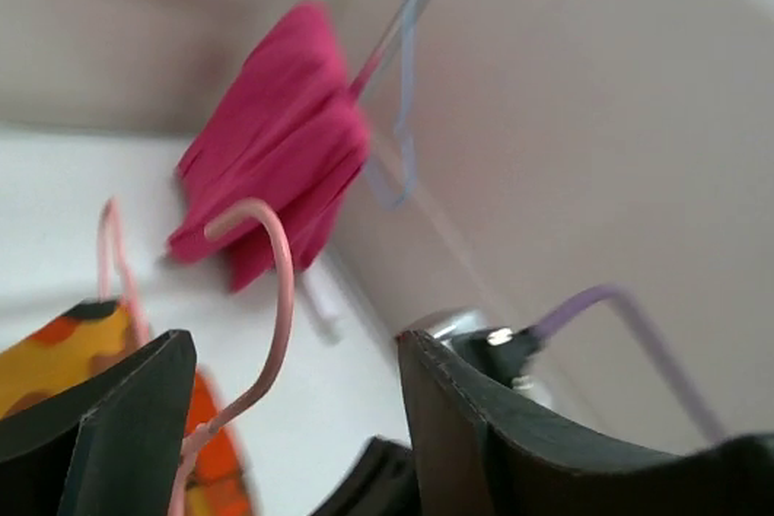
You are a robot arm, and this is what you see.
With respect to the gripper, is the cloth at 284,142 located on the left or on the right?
left
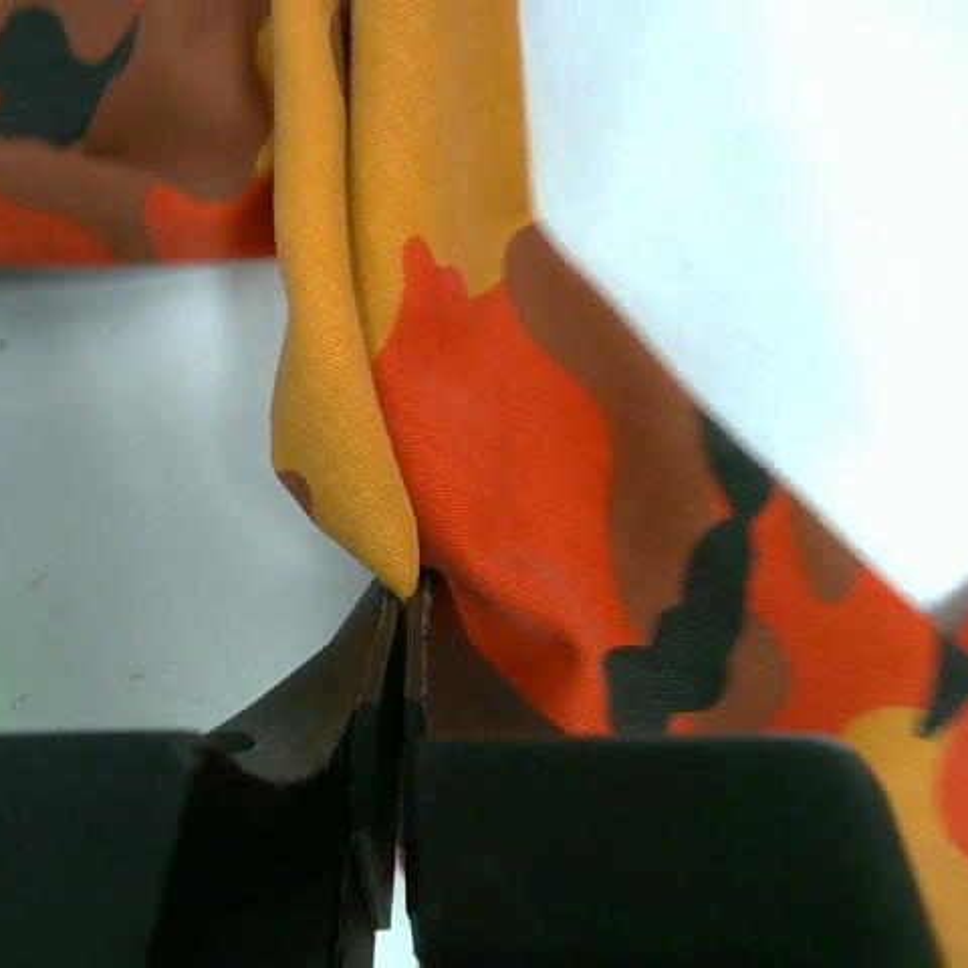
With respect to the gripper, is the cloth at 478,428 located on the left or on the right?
right
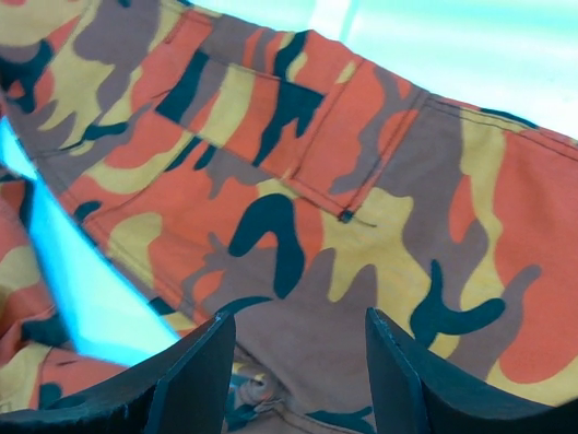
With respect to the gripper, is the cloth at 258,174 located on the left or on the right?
left
